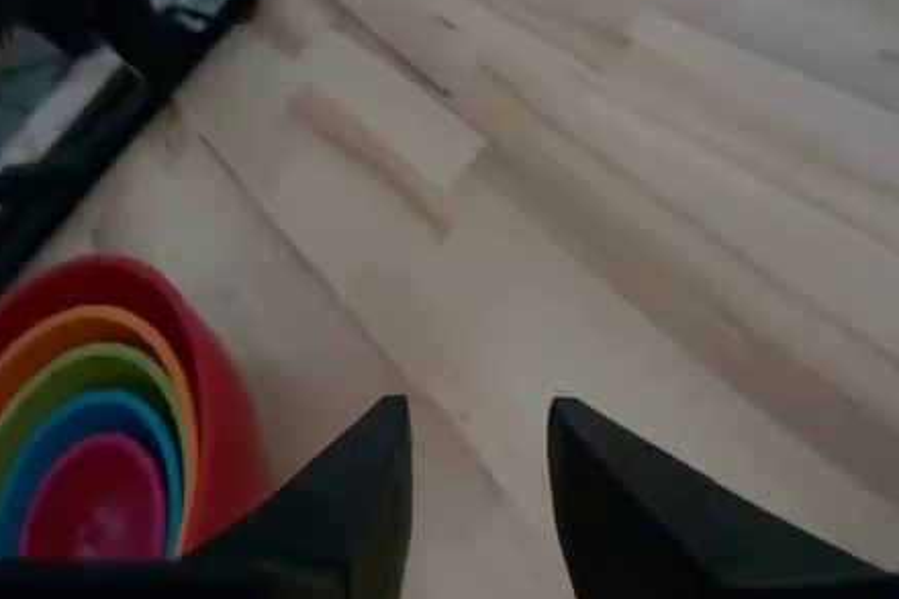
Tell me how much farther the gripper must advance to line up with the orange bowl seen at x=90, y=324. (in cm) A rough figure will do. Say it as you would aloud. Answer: Twenty-six centimetres
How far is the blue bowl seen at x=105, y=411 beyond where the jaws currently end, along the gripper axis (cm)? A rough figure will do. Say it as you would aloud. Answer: Twenty-five centimetres
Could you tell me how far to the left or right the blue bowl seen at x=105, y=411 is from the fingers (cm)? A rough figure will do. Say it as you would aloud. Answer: Left: nineteen centimetres
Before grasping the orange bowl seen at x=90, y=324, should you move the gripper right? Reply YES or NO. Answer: NO
